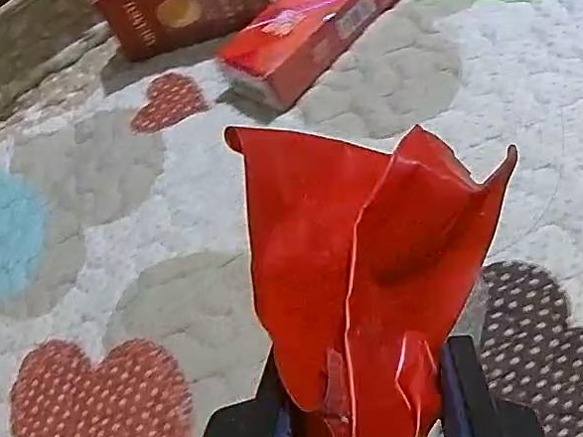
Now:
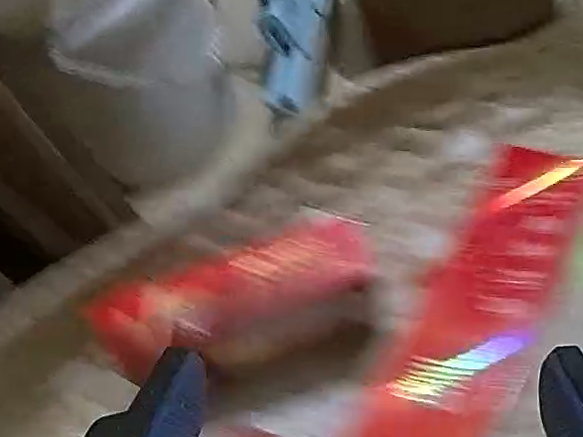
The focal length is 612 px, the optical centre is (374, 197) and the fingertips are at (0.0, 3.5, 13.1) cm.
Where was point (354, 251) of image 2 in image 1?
out of view
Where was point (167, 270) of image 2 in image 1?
out of view
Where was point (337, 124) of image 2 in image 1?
out of view
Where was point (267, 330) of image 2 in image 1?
out of view
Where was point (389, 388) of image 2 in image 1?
[258, 26]
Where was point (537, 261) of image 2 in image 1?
out of view
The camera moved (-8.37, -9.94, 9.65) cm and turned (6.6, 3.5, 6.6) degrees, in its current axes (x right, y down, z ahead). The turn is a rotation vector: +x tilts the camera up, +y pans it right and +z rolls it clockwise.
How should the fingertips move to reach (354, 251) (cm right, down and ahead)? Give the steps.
In image 1: out of view, so can't triangulate
Estimated depth ~ 18.0 cm
Right of the camera = (x - centre x) * depth / focal length = (354 - 374) * 18.0 / 612 = -0.6 cm
Down from the camera = (y - centre y) * depth / focal length = (251 - 197) * 18.0 / 612 = 1.6 cm
From the fingertips = (right, down, depth) - fingertips = (-0.6, 1.6, 18.0) - (0.0, 3.5, 13.1) = (-0.6, -1.9, 4.9) cm
Between the fingers? no
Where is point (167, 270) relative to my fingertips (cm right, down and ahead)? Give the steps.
In image 1: out of view, so can't triangulate
Estimated depth ~ 19.2 cm
Right of the camera ~ -6.8 cm
Down from the camera ~ 2.4 cm
From the fingertips = (right, down, depth) - fingertips = (-6.8, 2.4, 19.2) - (0.0, 3.5, 13.1) = (-6.8, -1.1, 6.1) cm
Between the fingers? no
